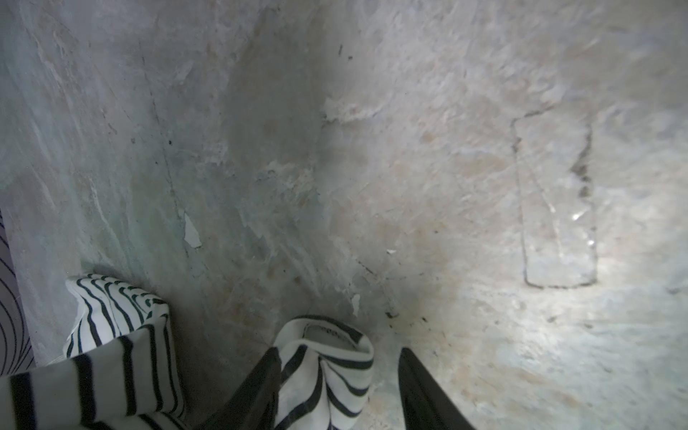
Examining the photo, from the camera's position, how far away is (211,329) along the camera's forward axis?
0.171 meters

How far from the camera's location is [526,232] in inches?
3.19

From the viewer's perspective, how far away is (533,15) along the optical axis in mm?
68

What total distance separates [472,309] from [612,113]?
7.1cm

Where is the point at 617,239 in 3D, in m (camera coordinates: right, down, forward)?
(0.083, 0.006, 0.072)

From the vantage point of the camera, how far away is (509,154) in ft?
0.255

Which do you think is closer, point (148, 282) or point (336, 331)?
point (336, 331)

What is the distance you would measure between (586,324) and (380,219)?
7.6 centimetres

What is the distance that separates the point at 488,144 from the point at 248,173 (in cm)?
10.6

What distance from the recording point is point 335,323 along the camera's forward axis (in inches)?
4.72

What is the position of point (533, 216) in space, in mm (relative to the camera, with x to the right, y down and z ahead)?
(63, 0, 79)

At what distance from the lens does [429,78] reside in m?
0.082

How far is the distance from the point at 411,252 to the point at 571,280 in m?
0.051

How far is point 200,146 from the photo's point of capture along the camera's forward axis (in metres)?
0.134

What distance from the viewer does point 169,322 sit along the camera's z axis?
0.628ft

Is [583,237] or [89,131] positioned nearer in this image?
[583,237]

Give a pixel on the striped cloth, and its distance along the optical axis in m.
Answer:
(324, 373), 0.109 m

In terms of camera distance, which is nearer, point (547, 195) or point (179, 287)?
point (547, 195)
